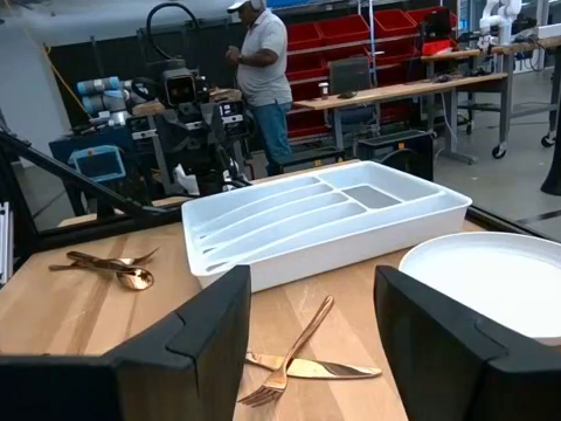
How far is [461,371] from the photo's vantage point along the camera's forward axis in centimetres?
6.4

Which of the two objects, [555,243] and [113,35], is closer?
[555,243]

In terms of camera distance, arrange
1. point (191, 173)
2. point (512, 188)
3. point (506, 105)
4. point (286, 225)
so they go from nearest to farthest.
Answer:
point (286, 225) < point (191, 173) < point (512, 188) < point (506, 105)

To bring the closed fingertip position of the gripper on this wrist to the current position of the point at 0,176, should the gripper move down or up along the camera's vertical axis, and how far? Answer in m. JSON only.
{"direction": "up", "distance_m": 0.080}

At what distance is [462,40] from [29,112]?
15.426ft

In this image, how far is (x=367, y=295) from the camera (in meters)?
0.433

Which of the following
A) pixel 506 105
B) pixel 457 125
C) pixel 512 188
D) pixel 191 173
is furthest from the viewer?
pixel 457 125

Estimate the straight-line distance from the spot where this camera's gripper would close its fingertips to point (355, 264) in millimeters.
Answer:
403

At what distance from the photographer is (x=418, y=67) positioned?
396.1 cm

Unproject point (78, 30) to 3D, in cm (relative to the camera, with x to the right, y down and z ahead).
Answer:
(-220.9, -196.4, 411.0)

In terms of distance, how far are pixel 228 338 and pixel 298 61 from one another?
420.1 centimetres

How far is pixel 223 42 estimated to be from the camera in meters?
3.766

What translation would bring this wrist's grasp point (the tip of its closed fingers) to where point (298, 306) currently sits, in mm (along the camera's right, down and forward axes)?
(11, 91, 324)

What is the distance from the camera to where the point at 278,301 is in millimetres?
449

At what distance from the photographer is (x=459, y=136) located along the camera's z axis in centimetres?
423.4

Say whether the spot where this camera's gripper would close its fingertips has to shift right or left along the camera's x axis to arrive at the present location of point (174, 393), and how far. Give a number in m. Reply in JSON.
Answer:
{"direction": "left", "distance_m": 0.024}

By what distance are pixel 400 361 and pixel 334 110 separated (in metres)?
3.435

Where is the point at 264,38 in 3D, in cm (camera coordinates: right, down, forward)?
(-11.3, -122.1, 268.6)

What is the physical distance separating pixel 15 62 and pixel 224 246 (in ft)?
16.155

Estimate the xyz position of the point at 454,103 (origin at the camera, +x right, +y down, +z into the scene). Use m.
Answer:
(1.679, -1.036, 3.676)

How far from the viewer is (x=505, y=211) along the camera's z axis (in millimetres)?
2528

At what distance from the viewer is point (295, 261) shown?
0.468 metres

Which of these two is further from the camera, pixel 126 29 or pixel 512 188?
pixel 126 29

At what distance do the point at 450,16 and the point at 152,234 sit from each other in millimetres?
4164

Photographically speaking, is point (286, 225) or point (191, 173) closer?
point (286, 225)

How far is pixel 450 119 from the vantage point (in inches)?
146.07

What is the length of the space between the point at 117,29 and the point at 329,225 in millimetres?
4525
